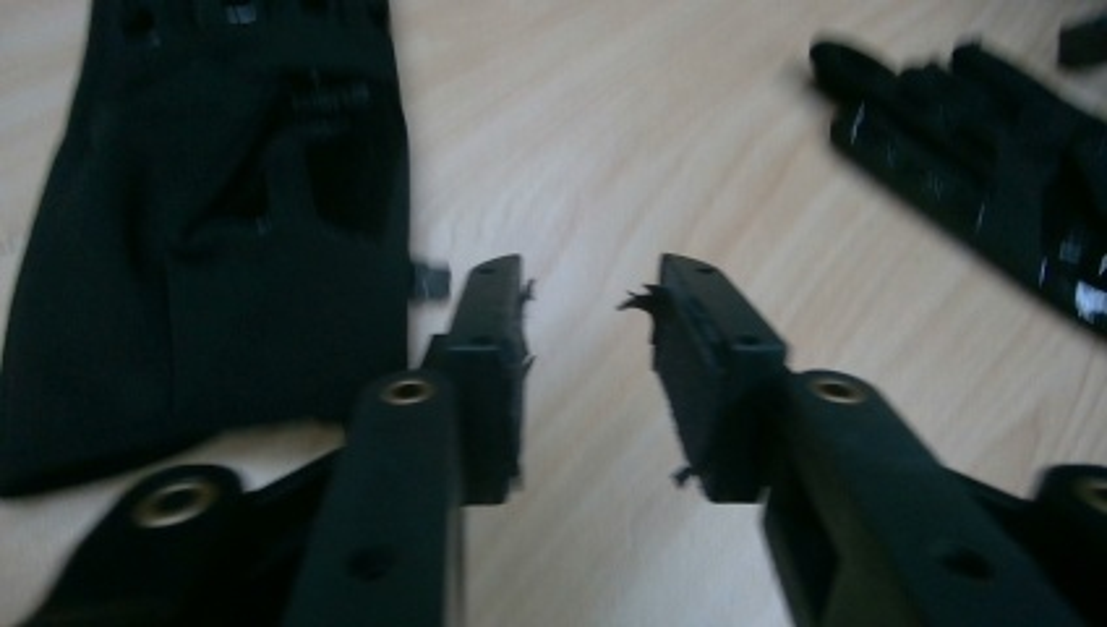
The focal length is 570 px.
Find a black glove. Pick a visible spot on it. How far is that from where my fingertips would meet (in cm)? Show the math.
Where the fingertips would meet: pixel (604, 323), depth ≈ 11.2 cm
Black glove: pixel (210, 306), depth ≈ 13.7 cm
Forward = object depth - fingertip depth = 13.7 - 11.2 = 2.5 cm
Right of the fingertips ≈ -9.4 cm
Down from the fingertips ≈ -0.4 cm
Total distance = √(forward² + right² + down²) = √(2.5² + (-9.4)² + (-0.4)²) = 9.7 cm
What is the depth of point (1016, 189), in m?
0.191
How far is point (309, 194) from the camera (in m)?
0.155
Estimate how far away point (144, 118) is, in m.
0.163
